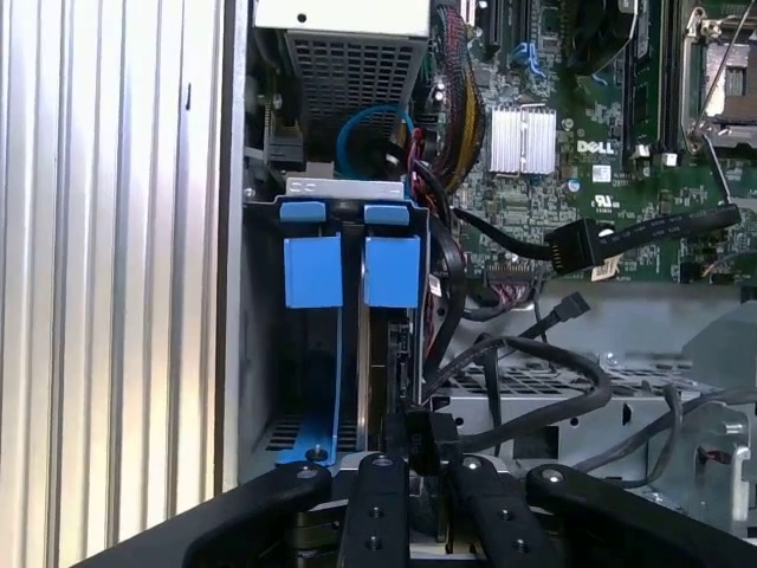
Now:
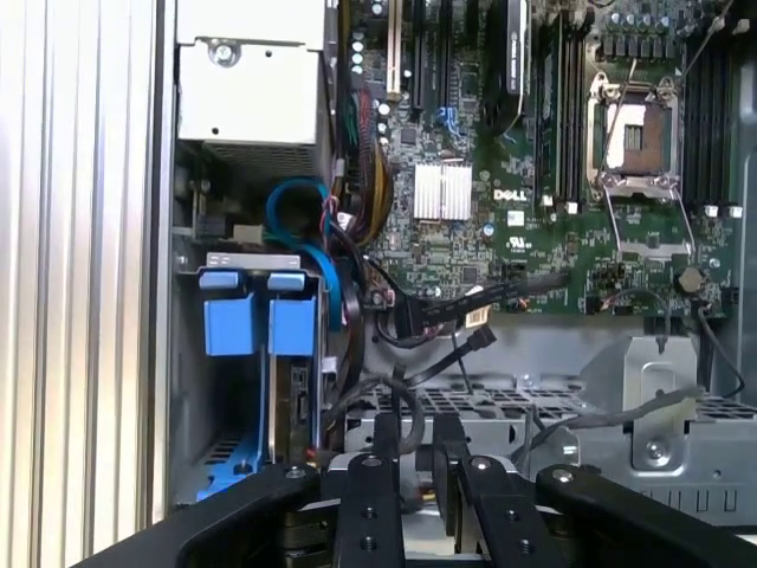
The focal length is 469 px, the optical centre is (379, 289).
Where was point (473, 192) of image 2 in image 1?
[556, 142]
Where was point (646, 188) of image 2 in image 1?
[750, 139]
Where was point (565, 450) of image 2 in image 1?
[729, 429]
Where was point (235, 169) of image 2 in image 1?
[307, 90]
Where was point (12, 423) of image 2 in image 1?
[27, 406]
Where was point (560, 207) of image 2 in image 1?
[656, 159]
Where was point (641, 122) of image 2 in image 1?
[745, 64]
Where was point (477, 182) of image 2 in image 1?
[559, 132]
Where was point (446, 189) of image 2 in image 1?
[526, 139]
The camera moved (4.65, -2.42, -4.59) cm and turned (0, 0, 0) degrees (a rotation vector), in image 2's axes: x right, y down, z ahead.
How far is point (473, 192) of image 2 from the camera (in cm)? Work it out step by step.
Match in image 1: (556, 142)
Lens distortion: small
Without the rotation = (556, 142) rotated by (0, 0, 0) degrees = (556, 142)
Shift in x = 556 - 473 = 83 px
Pixels from centre = 556 - 379 = 177 px
Depth = (focal length × move right - pixels from centre × move ahead) / shift = (469 × 4.65 - 177 × (-4.59)) / 83 = (2180.85 - (-812.43)) / 83 = 2993.28 / 83 = 36.1 cm
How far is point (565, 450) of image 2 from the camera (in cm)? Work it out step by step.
Match in image 1: (729, 429)
Lens distortion: small
Without the rotation = (729, 429) rotated by (0, 0, 0) degrees = (729, 429)
Shift in x = 729 - 565 = 164 px
Pixels from centre = 729 - 379 = 350 px
Depth = (focal length × move right - pixels from centre × move ahead) / shift = (469 × 4.65 - 350 × (-4.59)) / 164 = (2180.85 - (-1606.5)) / 164 = 3787.35 / 164 = 23.1 cm
